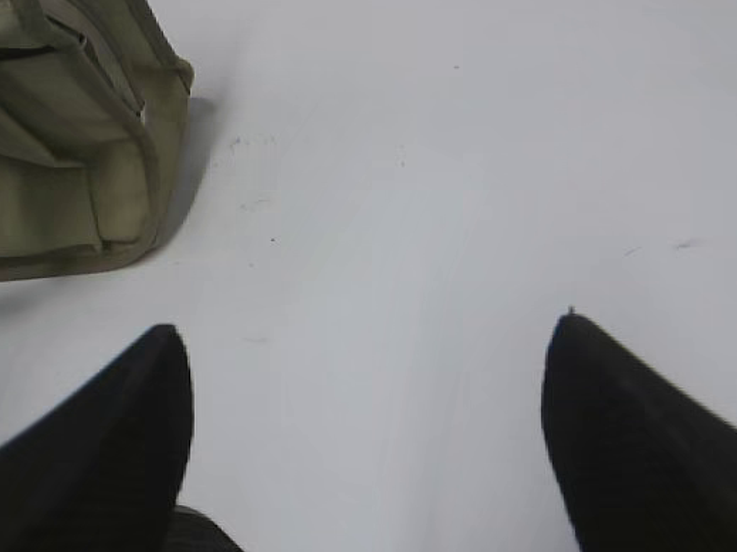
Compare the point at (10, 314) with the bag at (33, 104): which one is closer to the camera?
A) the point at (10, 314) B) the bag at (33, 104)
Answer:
B) the bag at (33, 104)
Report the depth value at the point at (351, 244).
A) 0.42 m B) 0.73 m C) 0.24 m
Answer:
A) 0.42 m
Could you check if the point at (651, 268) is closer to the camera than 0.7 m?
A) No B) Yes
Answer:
B) Yes
